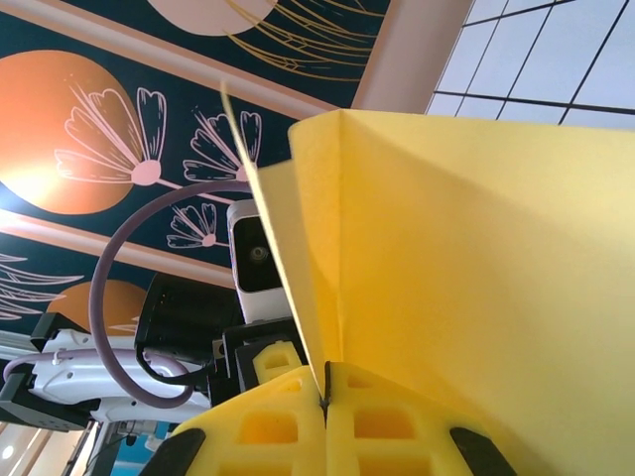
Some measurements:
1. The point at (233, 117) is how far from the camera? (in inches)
It's roughly 25.5 inches from the lens.
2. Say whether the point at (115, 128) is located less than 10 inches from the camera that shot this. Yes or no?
no
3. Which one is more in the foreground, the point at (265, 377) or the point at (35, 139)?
The point at (265, 377).
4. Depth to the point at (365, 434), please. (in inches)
It's roughly 2.7 inches from the lens.
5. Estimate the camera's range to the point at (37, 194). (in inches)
It's about 26.1 inches away.
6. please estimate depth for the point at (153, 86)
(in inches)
Roughly 24.6 inches from the viewpoint.
